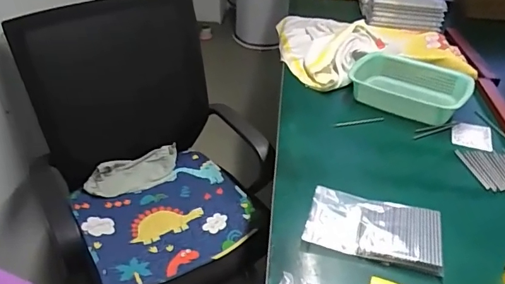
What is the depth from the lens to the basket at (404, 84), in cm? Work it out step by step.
Edge pixels: (349, 71), (465, 104)
True span across the view ≈ 32.8 cm
Apparent span = √((465 − 349)² + (104 − 71)²) = 121 px
Focal length ≈ 440 px
Depth = focal length × true span ÷ apparent span = 440 × 32.8 ÷ 121 = 119.3 cm
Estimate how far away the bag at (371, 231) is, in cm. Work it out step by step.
Edge pixels: (309, 213), (442, 245)
True span across the view ≈ 25.1 cm
Apparent span = √((442 − 309)² + (245 − 213)²) = 137 px
Depth = focal length × true span ÷ apparent span = 440 × 25.1 ÷ 137 = 80.6 cm
